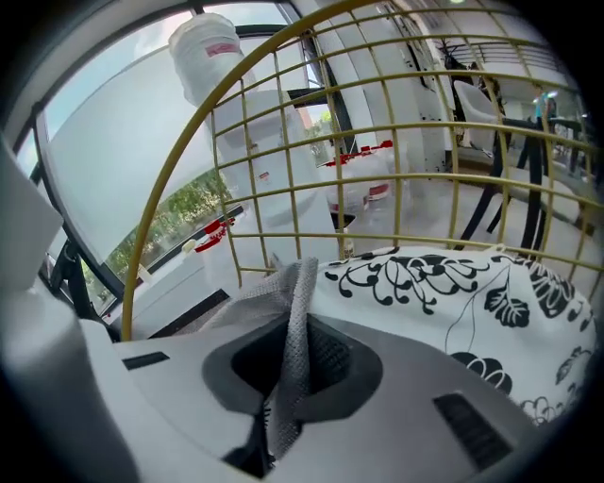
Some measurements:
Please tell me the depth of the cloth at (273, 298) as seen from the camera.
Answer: 11.8 cm.
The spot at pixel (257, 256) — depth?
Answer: 54.6 cm.
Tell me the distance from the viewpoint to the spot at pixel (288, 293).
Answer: 11.5 cm.
